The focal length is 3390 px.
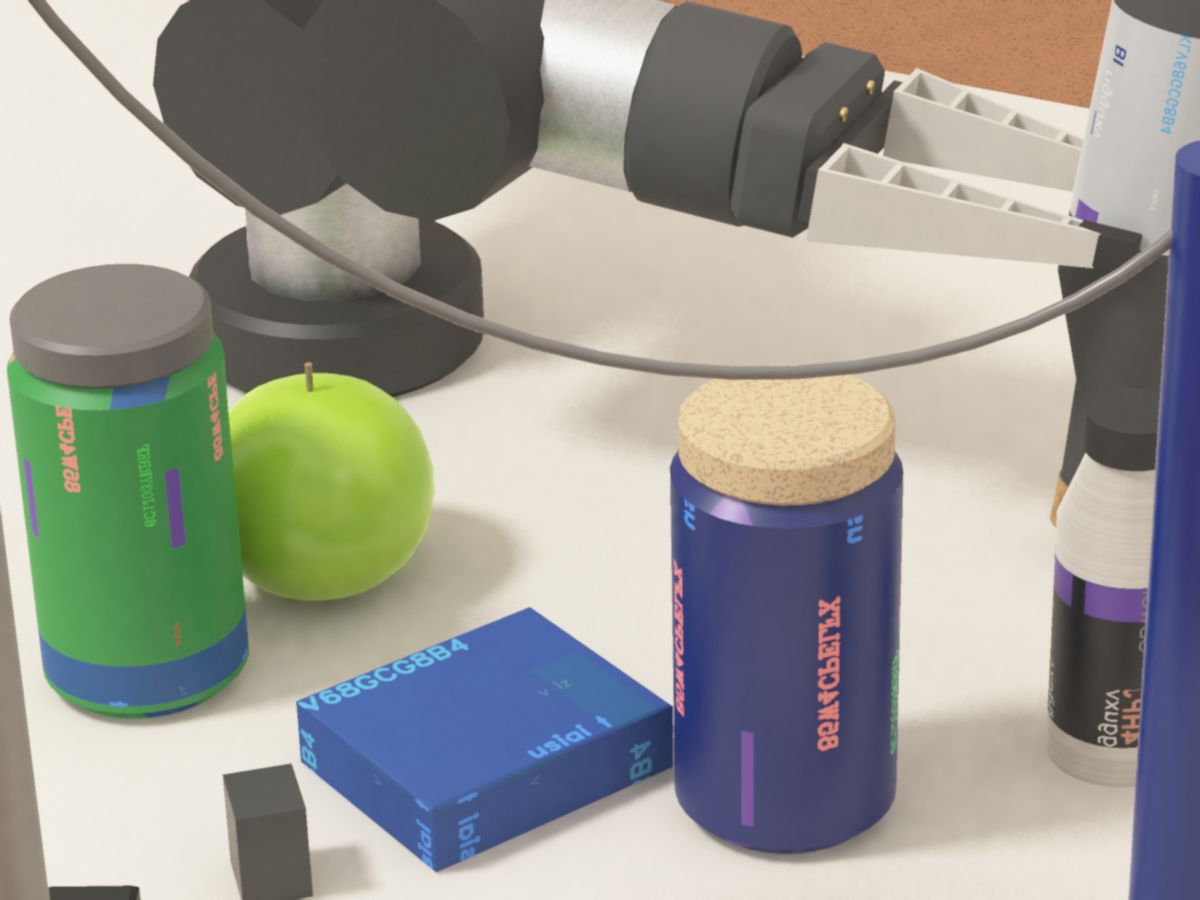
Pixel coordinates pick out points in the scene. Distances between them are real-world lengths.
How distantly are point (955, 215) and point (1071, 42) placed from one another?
228.6 centimetres

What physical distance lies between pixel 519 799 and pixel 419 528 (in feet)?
0.48

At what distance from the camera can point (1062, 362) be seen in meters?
1.34

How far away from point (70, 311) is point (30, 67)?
57.8 cm

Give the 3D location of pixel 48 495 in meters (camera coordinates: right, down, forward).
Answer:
(-0.177, 0.015, 1.089)

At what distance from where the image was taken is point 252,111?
50.16 inches

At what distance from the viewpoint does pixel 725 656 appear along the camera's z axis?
3.338 ft

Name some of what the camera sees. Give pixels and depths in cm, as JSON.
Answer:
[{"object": "box", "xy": [484, 737], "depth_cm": 106.9}, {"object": "bottle", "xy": [1103, 592], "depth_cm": 104.7}]

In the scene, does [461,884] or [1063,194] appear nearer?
[461,884]

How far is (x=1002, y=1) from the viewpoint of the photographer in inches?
136.07

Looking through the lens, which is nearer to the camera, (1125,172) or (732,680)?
(732,680)

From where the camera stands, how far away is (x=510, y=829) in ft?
3.48

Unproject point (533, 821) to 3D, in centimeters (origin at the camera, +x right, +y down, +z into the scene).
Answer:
(-2.1, 11.7, 106.5)

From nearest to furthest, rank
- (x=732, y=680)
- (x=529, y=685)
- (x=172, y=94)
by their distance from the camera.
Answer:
(x=732, y=680) → (x=529, y=685) → (x=172, y=94)

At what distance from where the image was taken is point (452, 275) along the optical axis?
134.0 cm

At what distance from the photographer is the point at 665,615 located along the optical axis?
1178mm

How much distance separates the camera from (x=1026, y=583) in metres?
1.19

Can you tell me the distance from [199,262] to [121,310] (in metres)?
0.28
